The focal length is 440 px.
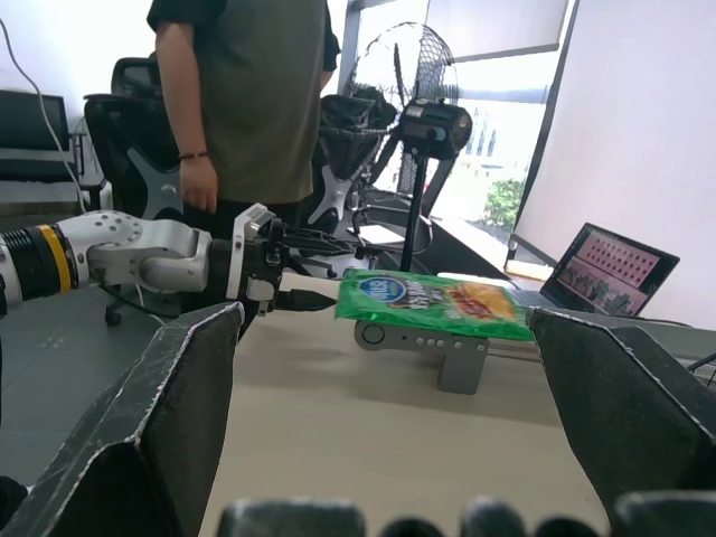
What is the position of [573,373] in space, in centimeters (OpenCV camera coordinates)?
(4.3, 2.0, 8.6)

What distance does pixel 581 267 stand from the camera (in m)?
1.056

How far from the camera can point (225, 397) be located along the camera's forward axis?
88 millimetres

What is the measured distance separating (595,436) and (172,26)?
1033 mm

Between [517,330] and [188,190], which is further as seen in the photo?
[188,190]

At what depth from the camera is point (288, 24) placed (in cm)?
95.1

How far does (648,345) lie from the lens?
7.2 centimetres

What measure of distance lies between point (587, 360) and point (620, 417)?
0.039 ft

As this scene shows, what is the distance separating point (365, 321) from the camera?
16.15 inches

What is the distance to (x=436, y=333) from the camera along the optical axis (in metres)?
0.415

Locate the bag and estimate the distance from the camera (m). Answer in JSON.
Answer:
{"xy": [437, 299], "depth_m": 0.465}

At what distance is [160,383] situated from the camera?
64mm

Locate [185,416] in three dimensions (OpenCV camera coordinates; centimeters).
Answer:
(-2.6, 2.2, 6.7)

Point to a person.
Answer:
(242, 101)

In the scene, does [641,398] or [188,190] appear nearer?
[641,398]

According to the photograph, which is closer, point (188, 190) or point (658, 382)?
point (658, 382)

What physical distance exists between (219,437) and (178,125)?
957mm

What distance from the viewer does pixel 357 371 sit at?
46.0 centimetres

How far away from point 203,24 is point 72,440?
1014mm
